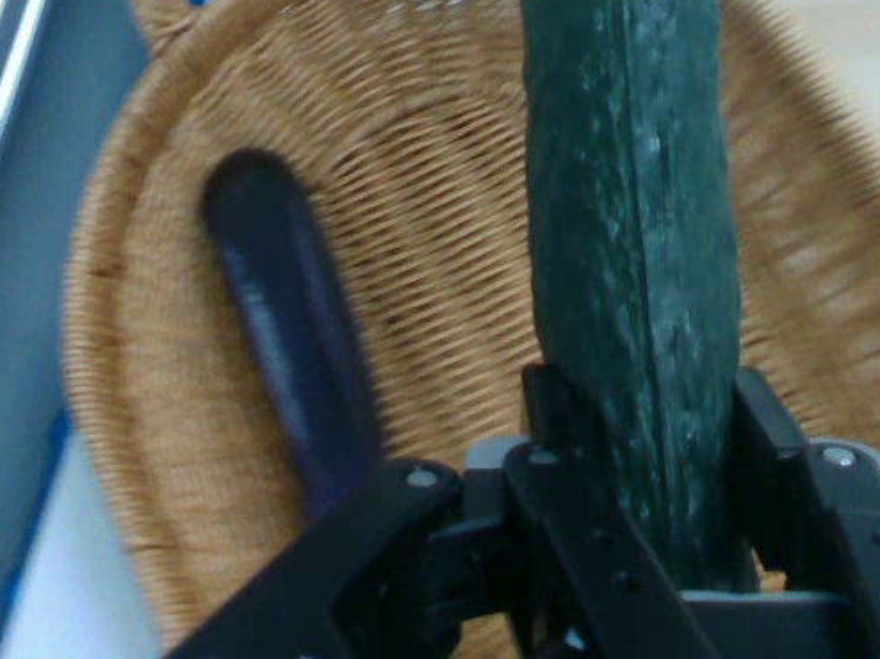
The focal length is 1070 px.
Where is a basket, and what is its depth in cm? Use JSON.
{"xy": [360, 57], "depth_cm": 42.2}
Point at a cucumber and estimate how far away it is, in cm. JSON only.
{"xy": [633, 250], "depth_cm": 15.8}
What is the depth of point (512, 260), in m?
0.41
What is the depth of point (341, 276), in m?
0.40
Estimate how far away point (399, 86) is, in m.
0.43
